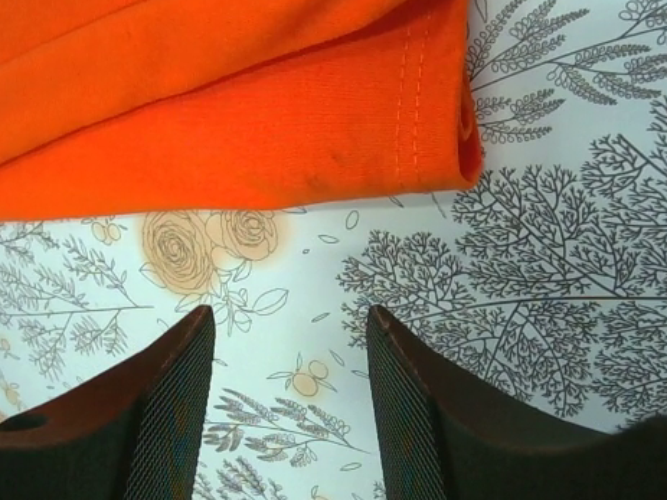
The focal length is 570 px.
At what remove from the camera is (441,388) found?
3.60 inches

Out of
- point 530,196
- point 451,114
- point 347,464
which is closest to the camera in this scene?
point 451,114

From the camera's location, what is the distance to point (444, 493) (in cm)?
7.3

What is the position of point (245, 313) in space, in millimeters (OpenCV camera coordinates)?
(-36, 26, 229)

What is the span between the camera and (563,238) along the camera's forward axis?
0.529 feet

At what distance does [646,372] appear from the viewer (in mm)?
163

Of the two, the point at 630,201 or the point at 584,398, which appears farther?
the point at 584,398

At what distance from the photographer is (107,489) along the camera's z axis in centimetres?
6.4

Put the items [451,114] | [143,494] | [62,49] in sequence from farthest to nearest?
[62,49] → [451,114] → [143,494]

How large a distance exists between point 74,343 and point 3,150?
0.352 ft

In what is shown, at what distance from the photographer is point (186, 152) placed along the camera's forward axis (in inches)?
8.06

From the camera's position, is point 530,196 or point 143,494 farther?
point 530,196

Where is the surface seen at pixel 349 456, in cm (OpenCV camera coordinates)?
(0.6, 8.2, 22.8)

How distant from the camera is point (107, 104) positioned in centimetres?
21.0

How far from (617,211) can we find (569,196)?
0.012 m

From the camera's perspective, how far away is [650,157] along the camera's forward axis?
145mm

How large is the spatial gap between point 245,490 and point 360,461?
2.92 inches

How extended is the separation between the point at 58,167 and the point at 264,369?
5.04 inches

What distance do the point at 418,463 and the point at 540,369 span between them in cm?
10.3

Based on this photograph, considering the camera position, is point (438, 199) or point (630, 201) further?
point (438, 199)

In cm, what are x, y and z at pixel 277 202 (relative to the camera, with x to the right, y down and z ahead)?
(-1.9, -1.6, 19.0)

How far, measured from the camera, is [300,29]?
0.152 m

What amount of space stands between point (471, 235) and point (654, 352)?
0.190 feet
